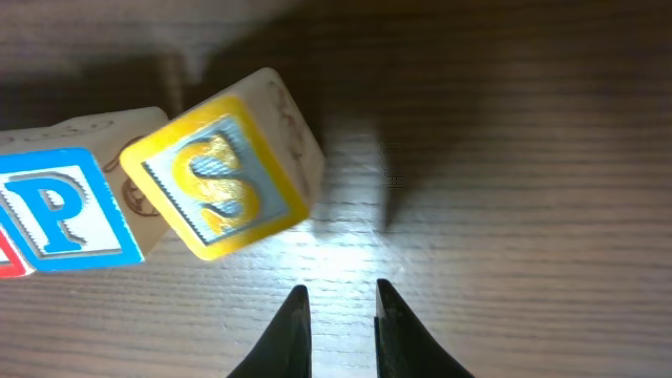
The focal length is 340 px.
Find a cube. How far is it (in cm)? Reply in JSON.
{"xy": [225, 169], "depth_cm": 6.8}
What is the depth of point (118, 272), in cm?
12.2
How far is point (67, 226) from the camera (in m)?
0.076
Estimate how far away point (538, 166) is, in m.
0.094
